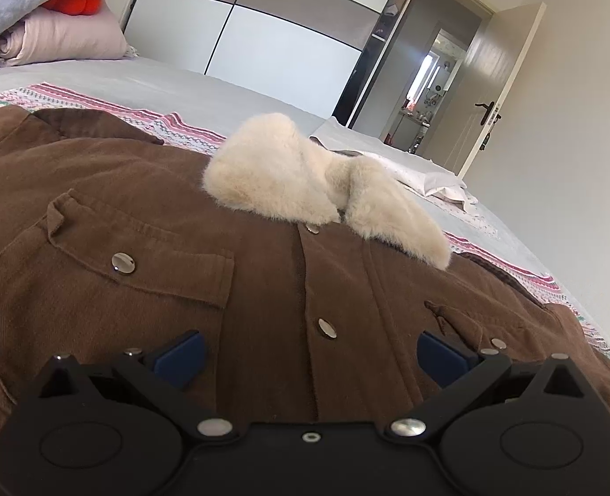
Please tell me whether pixel (x=304, y=288) or pixel (x=428, y=52) is farther from the camera. -> Pixel (x=428, y=52).
Of pixel (x=581, y=317) and pixel (x=488, y=190), is the latter farther from the camera? -> Yes.
Which sits further from the lens, pixel (x=124, y=204) or pixel (x=441, y=177)? -> Pixel (x=441, y=177).
Please give distance of pixel (x=304, y=288) from pixel (x=124, y=204). -> 13.3 centimetres.
Let me check the distance from pixel (x=492, y=71) to pixel (x=581, y=317). -> 200.8 centimetres.
What's the z-distance of pixel (x=492, y=71) from the camera? -> 176.7 centimetres.
What is the distance between pixel (x=488, y=190) and pixel (x=441, y=177), measured point to point? -> 111.9 centimetres.
